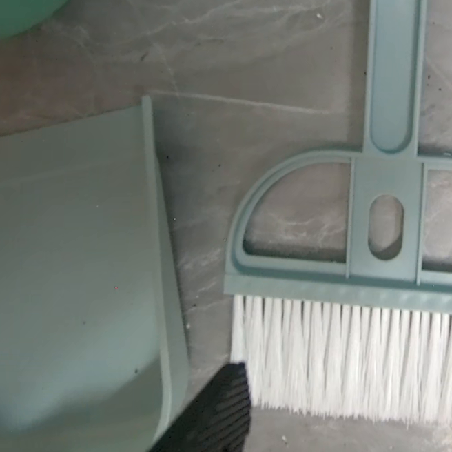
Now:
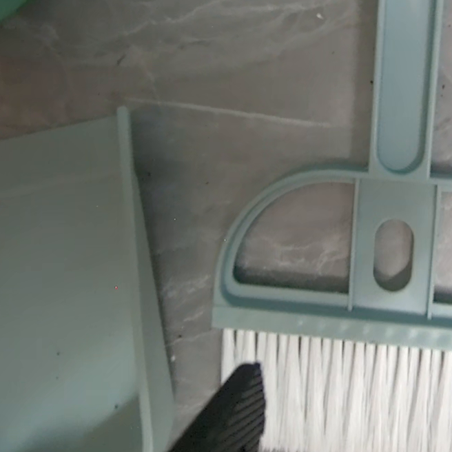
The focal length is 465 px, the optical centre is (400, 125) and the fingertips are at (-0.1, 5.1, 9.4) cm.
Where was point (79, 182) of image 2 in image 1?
[105, 165]
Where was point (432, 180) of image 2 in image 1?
[419, 159]
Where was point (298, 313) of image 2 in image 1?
[301, 280]
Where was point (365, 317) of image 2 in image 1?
[361, 283]
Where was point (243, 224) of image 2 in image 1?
[251, 201]
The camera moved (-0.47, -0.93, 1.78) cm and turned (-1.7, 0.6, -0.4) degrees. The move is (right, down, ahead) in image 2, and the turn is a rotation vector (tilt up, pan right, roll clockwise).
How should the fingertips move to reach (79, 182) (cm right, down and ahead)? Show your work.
In image 1: (105, 165)
Lens distortion: small
Without the rotation = (105, 165) rotated by (1.7, -0.6, 0.4) degrees = (99, 149)
Shift in y = 149 − 182 = -33 px
Pixels from centre = 149 − 125 = 24 px
Depth = (focal length × move down − pixels from centre × move ahead) / shift = (465 × (-0.93) − 24 × 1.78) / (-33) = (-432.45 − 42.72) / (-33) = -475.17 / (-33) = 14.4 cm
Right of the camera = (x − centre x) × depth / focal length = (79 − 400) × 14.4 / 465 = -9.9 cm
Down from the camera = (y − centre y) × depth / focal length = (182 − 125) × 14.4 / 465 = 1.8 cm
From the fingertips = (right, down, depth) − fingertips = (-9.9, 1.8, 14.4) − (-0.1, 5.1, 9.4) = (-9.8, -3.3, 5.0) cm
Would closing now pinch that exact spot? no
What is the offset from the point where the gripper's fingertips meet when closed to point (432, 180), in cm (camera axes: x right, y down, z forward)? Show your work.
In image 1: (419, 159)
Lens distortion: small
Without the rotation = (419, 159) rotated by (1.7, -0.6, 0.4) degrees = (414, 145)
Shift in y = 145 − 180 = -35 px
Pixels from centre = 145 − 125 = 20 px
Depth = (focal length × move down − pixels from centre × move ahead) / shift = (465 × (-0.93) − 20 × 1.78) / (-35) = (-432.45 − 35.6) / (-35) = -468.05 / (-35) = 13.4 cm
Right of the camera = (x − centre x) × depth / focal length = (432 − 400) × 13.4 / 465 = 0.9 cm
Down from the camera = (y − centre y) × depth / focal length = (180 − 125) × 13.4 / 465 = 1.6 cm
From the fingertips = (right, down, depth) − fingertips = (0.9, 1.6, 13.4) − (-0.1, 5.1, 9.4) = (1.0, -3.5, 4.0) cm
Would closing now pinch that exact spot? no
